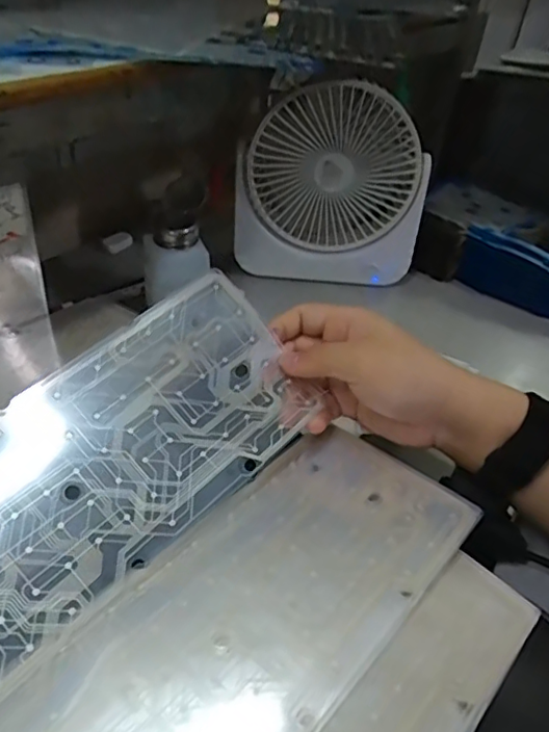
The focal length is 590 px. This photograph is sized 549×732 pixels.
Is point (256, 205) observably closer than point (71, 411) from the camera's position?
No

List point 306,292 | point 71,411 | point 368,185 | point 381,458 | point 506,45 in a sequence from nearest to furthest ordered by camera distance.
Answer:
point 71,411, point 381,458, point 368,185, point 306,292, point 506,45

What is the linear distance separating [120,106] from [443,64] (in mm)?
431

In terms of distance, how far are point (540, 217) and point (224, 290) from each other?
471 millimetres

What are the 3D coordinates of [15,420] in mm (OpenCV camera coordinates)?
(-144, 30, 327)

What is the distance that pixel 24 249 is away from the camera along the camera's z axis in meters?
0.443

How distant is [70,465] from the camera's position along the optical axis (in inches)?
12.90

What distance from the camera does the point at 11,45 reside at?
0.318m

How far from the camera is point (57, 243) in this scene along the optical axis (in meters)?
0.712

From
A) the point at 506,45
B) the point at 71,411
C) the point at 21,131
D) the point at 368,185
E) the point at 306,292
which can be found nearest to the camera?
the point at 21,131

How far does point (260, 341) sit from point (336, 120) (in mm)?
265

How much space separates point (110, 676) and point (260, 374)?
192mm

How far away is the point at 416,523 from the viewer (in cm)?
35.2

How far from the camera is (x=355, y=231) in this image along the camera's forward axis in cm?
62.0

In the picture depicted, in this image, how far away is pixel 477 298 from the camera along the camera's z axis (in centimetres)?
65.6

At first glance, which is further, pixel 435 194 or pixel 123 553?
pixel 435 194

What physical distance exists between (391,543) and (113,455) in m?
0.169

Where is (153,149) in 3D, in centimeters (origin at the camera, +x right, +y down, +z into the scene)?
(-15.1, -26.9, 73.1)

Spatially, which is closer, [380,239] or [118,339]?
[118,339]

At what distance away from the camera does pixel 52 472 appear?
323mm

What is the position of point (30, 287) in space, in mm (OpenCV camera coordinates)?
(-192, -62, 462)

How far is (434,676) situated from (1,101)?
0.350 m

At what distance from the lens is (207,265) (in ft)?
1.765
